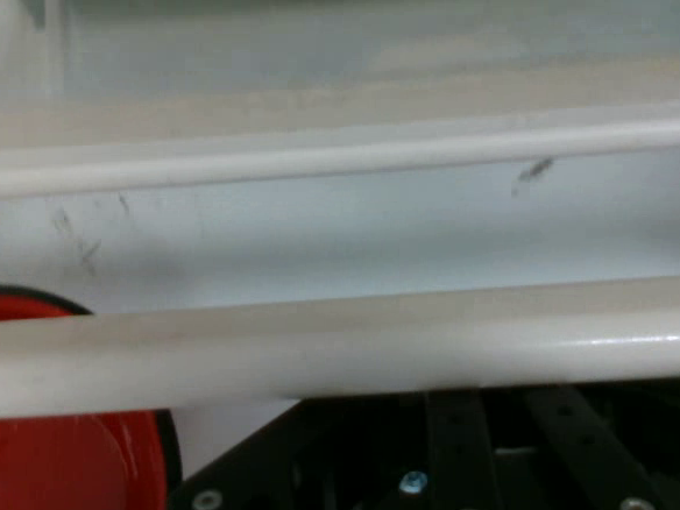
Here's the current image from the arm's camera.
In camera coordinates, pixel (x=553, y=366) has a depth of 132 millimetres.
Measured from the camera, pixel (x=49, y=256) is 295 millimetres away.
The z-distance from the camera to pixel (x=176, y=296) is 287 millimetres.
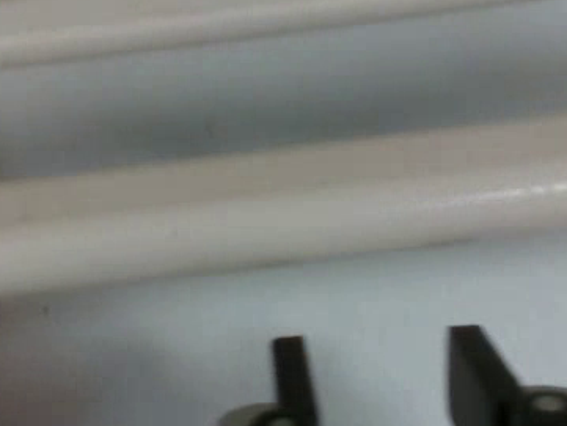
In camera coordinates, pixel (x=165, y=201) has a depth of 151 millimetres.
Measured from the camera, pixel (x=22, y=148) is 267 millimetres away.
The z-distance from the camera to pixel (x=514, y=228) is 156 millimetres.
